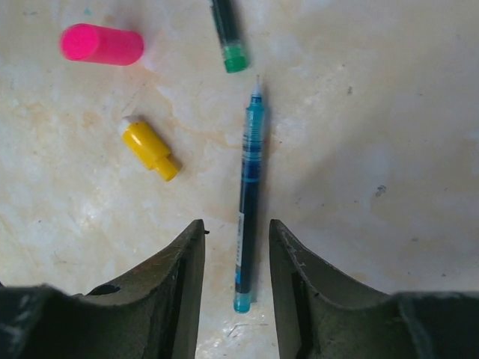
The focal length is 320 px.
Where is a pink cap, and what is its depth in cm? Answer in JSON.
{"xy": [90, 43], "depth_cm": 14.4}
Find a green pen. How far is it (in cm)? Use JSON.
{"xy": [236, 63], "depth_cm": 14.3}
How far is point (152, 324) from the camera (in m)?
0.06
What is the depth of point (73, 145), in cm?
20.9
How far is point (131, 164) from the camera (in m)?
0.19
